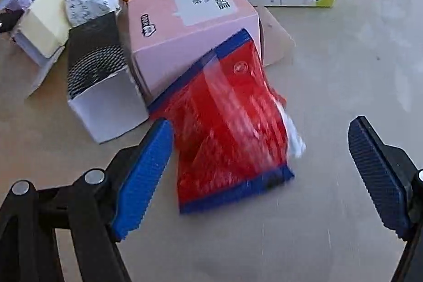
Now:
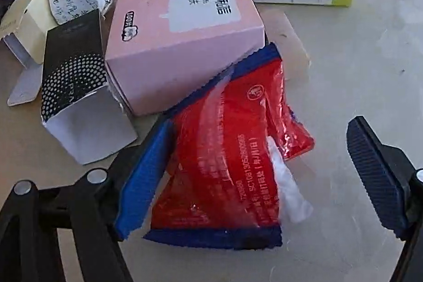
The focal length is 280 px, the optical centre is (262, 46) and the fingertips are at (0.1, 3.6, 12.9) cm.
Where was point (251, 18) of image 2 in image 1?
[246, 10]
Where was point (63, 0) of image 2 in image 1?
[79, 6]
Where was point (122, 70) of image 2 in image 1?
[145, 58]
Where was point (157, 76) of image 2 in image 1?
[176, 60]
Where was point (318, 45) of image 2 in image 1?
[305, 40]
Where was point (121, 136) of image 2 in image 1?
[134, 115]
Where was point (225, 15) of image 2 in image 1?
[225, 9]
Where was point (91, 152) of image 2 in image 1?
[107, 130]
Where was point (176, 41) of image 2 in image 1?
[190, 31]
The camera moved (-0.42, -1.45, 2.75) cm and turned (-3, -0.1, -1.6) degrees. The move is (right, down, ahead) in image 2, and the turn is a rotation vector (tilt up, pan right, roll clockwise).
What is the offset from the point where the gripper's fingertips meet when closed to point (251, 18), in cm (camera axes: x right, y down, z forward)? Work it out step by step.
Same point in image 1: (246, 10)
Lens distortion: too large to triangulate
Depth by eye: about 12.7 cm
Right of the camera = (x - centre x) * depth / focal length = (251 - 262) * 12.7 / 280 = -0.5 cm
Down from the camera = (y - centre y) * depth / focal length = (18 - 46) * 12.7 / 280 = -1.3 cm
From the fingertips = (right, down, depth) - fingertips = (-0.5, -1.3, 12.7) - (0.1, 3.6, 12.9) = (-0.6, -4.9, -0.2) cm
If I closed now, would that point be between the fingertips? no
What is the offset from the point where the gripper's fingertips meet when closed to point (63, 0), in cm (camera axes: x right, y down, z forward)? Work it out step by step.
Same point in image 1: (79, 6)
Lens distortion: too large to triangulate
Depth by eye: about 16.0 cm
Right of the camera: about -14.1 cm
Down from the camera: about -3.3 cm
From the fingertips = (right, down, depth) - fingertips = (-14.1, -3.3, 16.0) - (0.1, 3.6, 12.9) = (-14.2, -6.9, 3.1) cm
If I closed now, would that point be between the fingertips? no
